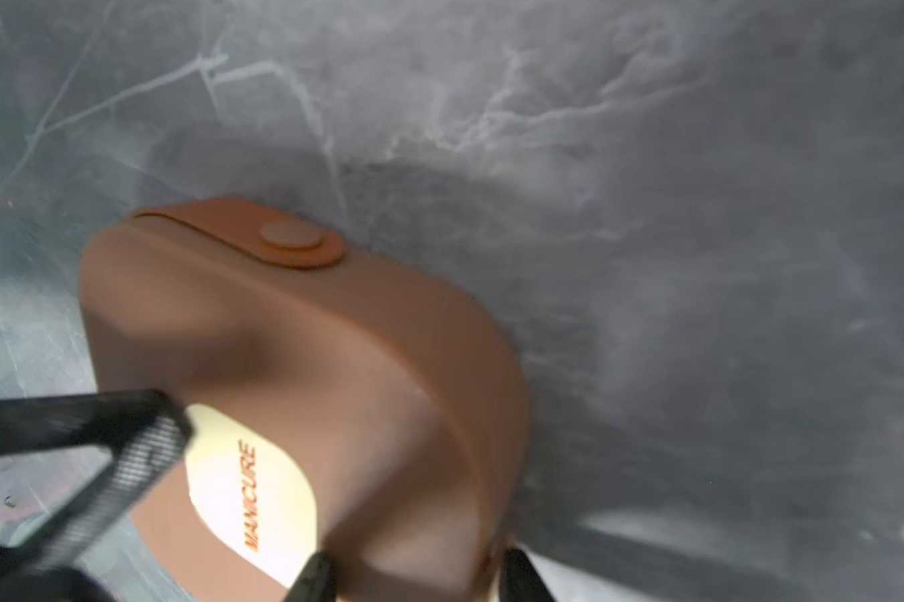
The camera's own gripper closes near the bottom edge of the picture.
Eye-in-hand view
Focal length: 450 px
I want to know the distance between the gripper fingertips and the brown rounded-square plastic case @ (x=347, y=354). About 52 mm.
